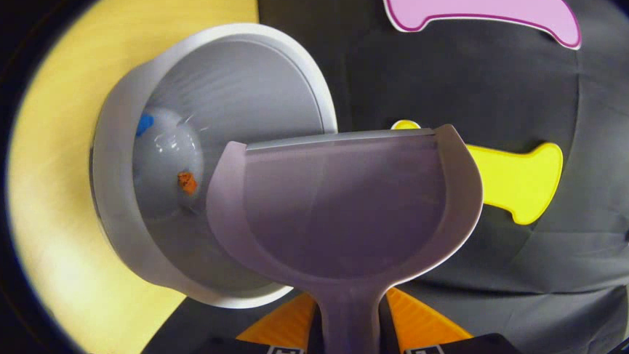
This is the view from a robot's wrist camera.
From the viewpoint of this photo, the lilac dustpan near (345, 203) is 16.9 centimeters away.
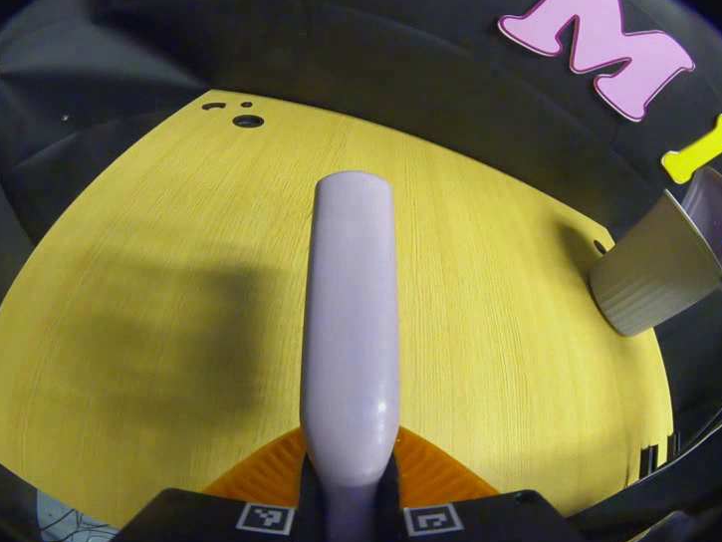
From the viewpoint of this photo, the yellow desktop near (137, 317) is 24.9 centimeters away.
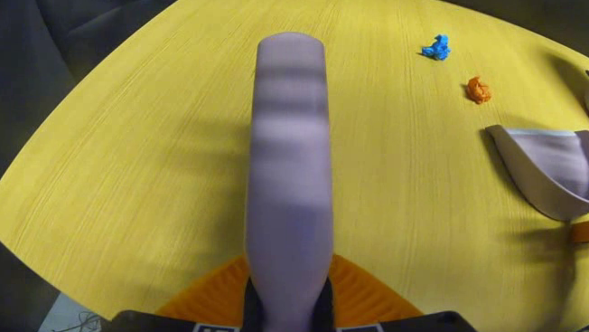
From the viewpoint of this photo, the broom near (289, 155) is 11.9 centimeters away.
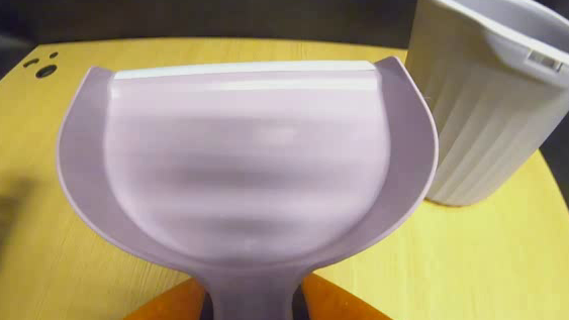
From the viewpoint of this photo, the dustpan near (248, 165) is 17.0 centimeters away.
